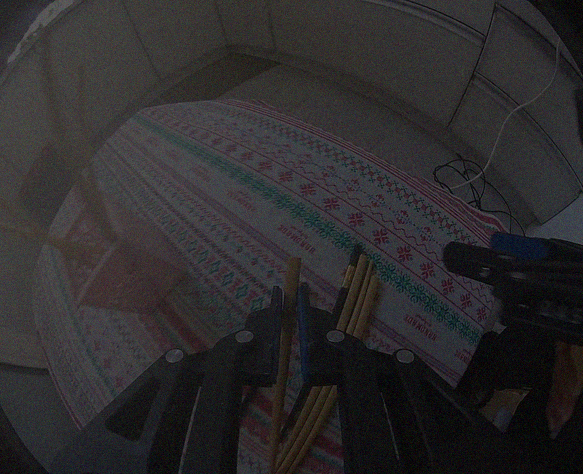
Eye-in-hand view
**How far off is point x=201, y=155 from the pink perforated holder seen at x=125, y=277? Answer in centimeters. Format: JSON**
{"value_cm": 19}

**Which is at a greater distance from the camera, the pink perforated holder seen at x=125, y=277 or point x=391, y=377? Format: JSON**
{"value": "pink perforated holder seen at x=125, y=277"}

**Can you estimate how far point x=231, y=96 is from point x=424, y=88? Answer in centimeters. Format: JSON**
{"value_cm": 67}

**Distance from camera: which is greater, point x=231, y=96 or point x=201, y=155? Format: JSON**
{"value": "point x=231, y=96"}

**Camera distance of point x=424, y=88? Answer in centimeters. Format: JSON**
{"value_cm": 43}

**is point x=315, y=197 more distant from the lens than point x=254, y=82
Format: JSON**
{"value": false}

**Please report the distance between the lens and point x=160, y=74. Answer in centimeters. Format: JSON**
{"value_cm": 72}

